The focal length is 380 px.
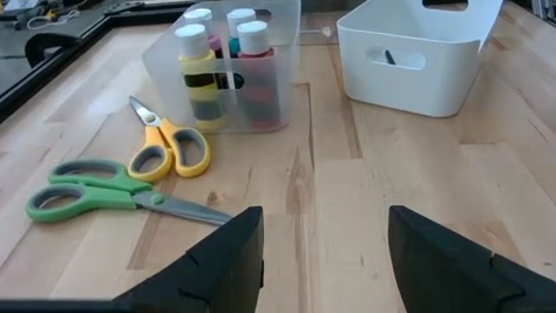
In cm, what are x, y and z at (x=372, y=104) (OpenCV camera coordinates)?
(10.2, -5.5, 40.3)

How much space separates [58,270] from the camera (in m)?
0.27

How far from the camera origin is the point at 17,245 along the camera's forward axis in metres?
0.29

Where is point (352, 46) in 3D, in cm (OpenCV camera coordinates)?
(7.4, -10.9, 37.1)

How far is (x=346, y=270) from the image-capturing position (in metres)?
0.24

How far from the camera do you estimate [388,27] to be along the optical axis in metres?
0.48

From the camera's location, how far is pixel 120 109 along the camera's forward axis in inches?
17.84

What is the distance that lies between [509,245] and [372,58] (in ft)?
0.69

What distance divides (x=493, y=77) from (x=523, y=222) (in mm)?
226

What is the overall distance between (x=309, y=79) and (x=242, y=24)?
0.450 ft

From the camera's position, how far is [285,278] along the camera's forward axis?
24.5 cm

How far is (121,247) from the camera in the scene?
0.919 feet

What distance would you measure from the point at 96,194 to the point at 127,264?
79 mm

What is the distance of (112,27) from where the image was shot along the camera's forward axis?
0.71 meters

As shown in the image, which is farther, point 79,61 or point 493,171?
point 79,61

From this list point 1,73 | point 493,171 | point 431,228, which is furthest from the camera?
point 1,73

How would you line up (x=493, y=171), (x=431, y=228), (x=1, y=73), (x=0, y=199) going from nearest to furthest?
(x=431, y=228) < (x=493, y=171) < (x=0, y=199) < (x=1, y=73)

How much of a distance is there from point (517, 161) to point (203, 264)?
1.056 ft

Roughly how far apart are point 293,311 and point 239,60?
0.21 meters

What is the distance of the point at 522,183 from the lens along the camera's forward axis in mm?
288

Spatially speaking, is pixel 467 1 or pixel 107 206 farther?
pixel 467 1

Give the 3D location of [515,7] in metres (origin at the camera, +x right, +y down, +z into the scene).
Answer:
(0.392, -0.246, 0.603)
